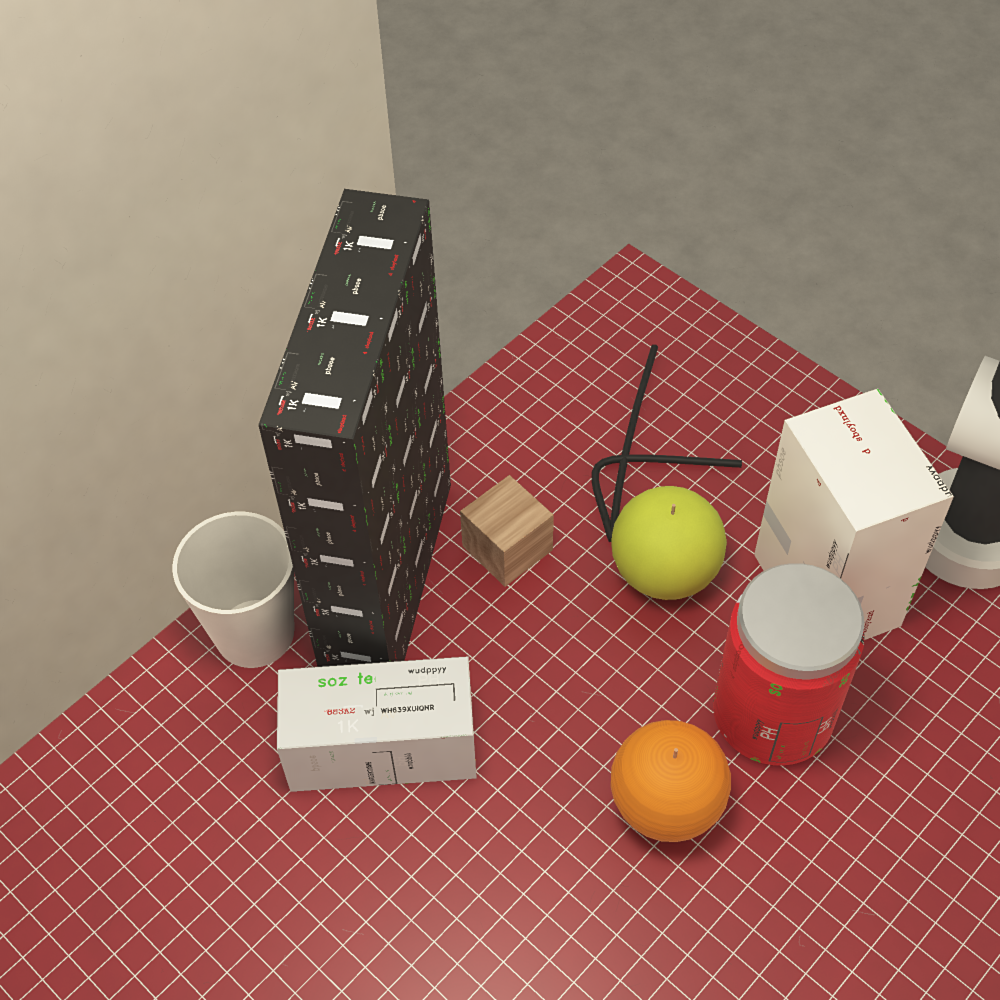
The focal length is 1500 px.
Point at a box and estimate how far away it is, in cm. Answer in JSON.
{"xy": [855, 504], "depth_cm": 95.2}
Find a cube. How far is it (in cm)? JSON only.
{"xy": [507, 530], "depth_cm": 108.7}
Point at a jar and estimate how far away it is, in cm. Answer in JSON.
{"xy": [788, 663], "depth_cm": 92.2}
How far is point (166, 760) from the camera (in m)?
1.042
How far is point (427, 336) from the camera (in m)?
0.982
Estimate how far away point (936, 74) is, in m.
2.842
